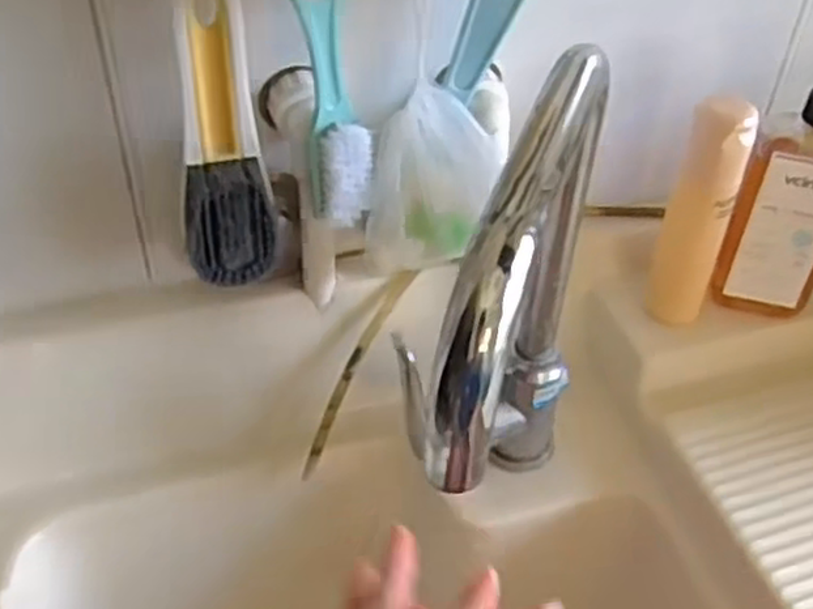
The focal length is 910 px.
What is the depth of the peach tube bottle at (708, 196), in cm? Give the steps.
Endpoints: (731, 95), (665, 324)
Real size: about 15.6 cm
Apparent size = sqrt((731 - 665)^2 + (324 - 95)^2) = 238 px
Depth = focal length * real size / apparent size = 910 * 15.6 / 238 = 59.6 cm
